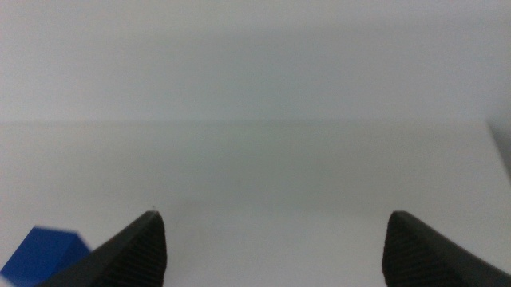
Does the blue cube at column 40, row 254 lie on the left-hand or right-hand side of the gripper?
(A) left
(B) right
(A) left
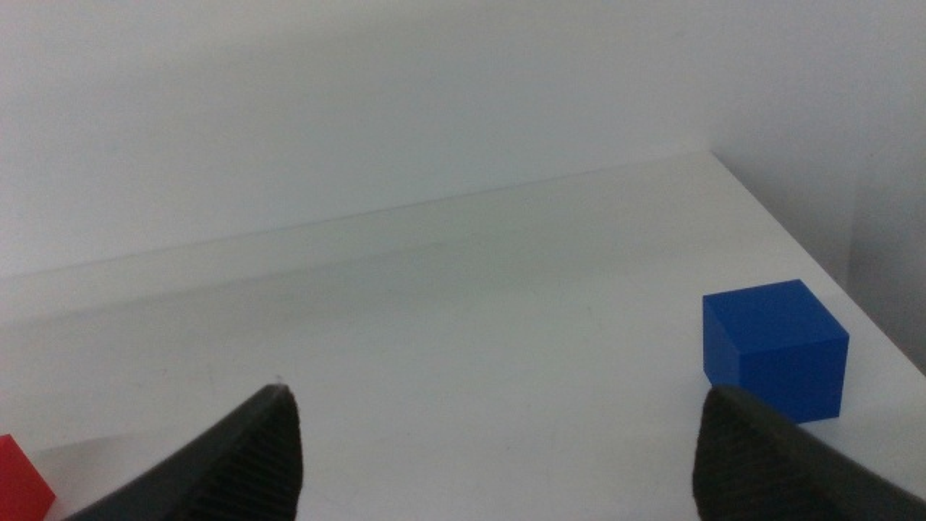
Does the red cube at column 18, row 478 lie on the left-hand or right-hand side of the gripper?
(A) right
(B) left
(B) left
